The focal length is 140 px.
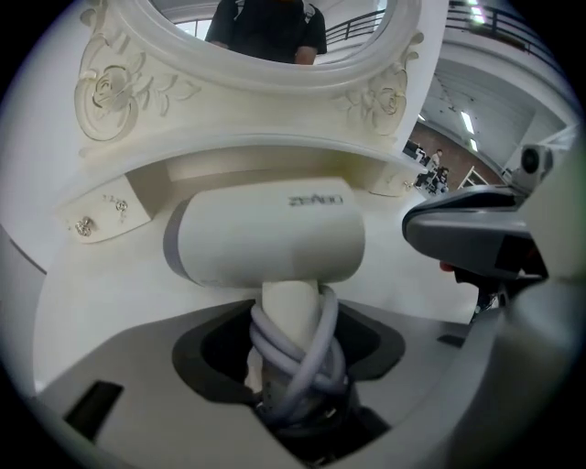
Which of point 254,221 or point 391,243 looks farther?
point 391,243

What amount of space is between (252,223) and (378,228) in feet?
0.720

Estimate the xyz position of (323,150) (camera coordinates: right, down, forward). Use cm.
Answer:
(6.1, -16.8, 25.5)

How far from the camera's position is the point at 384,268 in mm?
165

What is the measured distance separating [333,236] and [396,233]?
22.5 centimetres

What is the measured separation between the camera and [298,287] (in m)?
0.069

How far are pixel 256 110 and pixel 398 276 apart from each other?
0.327 m

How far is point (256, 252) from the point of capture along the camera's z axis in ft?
0.200

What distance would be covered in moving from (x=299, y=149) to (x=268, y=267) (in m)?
0.248

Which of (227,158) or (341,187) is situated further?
(227,158)

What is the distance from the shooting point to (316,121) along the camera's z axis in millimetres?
216

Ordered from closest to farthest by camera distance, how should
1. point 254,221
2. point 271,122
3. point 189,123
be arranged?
point 254,221
point 189,123
point 271,122

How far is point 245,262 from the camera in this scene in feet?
0.204

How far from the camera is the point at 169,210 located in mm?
152

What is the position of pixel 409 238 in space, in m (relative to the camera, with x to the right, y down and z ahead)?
(0.078, 0.004, 0.077)

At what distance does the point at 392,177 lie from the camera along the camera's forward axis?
0.767ft

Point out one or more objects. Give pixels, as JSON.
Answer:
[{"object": "grey cord", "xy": [298, 352]}, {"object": "small knob", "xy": [85, 226]}]

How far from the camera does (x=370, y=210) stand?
0.767ft
